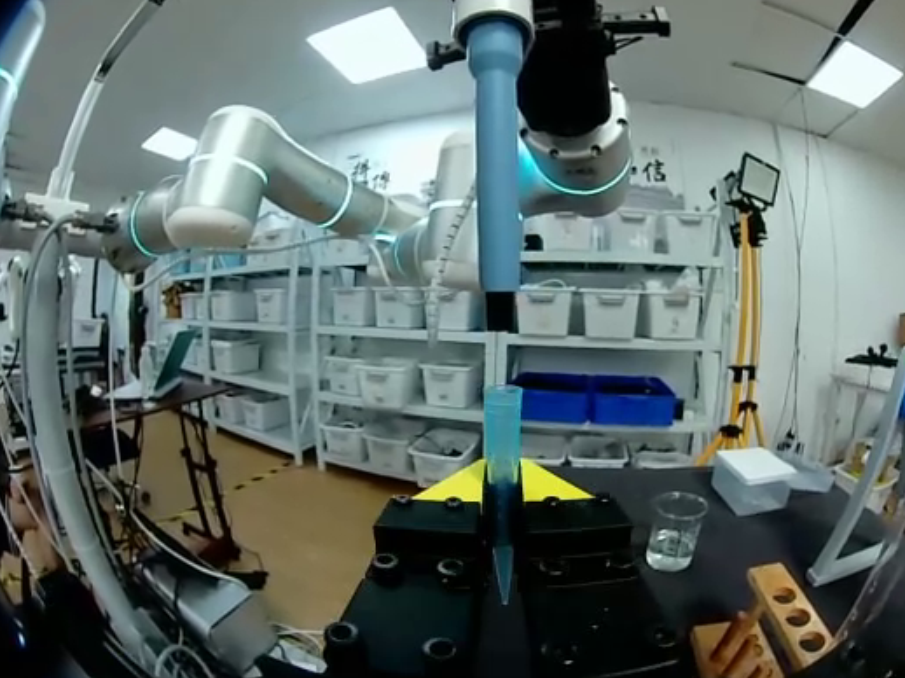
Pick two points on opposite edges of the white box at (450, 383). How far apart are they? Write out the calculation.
Actual size ≈ 24.2 cm
Edges: (450, 362), (450, 406)
Size in pixels = 406 - 362 = 44 px
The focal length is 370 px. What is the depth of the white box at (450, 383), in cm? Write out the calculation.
Depth = focal length * actual size / size in pixels = 370 * 24.2 / 44 = 203.5 cm
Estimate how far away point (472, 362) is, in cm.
218.3
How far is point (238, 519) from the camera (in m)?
1.307
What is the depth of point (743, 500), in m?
0.421
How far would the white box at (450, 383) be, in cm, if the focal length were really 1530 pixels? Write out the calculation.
Depth = focal length * actual size / size in pixels = 1530 * 24.2 / 44 = 841.5 cm
